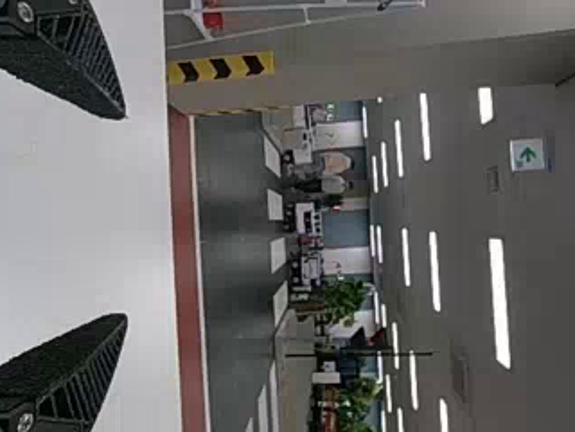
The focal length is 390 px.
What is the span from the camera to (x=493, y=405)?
14.103ft

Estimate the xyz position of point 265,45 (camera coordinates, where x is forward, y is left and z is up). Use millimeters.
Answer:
(2141, 125, 937)

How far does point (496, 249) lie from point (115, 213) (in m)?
4.015

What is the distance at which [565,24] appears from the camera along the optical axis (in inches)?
77.53

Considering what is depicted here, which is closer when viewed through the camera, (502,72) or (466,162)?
(502,72)

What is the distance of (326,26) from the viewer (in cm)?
208.1

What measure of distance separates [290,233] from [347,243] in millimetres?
1199

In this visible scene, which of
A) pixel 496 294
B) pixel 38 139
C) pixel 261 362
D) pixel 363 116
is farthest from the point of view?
pixel 363 116

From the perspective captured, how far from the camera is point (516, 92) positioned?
3319 millimetres

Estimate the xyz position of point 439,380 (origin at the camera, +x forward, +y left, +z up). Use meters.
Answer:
(6.188, -2.398, -2.602)

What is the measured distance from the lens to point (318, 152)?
7701 mm

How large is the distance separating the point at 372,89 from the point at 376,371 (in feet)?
23.718

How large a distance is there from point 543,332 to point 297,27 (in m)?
2.981

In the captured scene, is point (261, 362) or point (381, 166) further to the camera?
point (381, 166)

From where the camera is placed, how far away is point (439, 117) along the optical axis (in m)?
5.616

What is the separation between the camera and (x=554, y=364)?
3.019m

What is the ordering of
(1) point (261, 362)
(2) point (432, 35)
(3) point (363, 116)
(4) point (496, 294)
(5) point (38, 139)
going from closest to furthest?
(5) point (38, 139) < (2) point (432, 35) < (4) point (496, 294) < (1) point (261, 362) < (3) point (363, 116)

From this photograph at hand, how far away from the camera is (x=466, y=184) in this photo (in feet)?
15.357

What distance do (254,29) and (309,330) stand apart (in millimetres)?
6997

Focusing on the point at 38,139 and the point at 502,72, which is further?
the point at 502,72

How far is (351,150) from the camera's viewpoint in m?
7.604

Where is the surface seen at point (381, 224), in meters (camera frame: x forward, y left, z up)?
(7.561, -1.813, -0.155)

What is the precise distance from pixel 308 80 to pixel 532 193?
2.108m
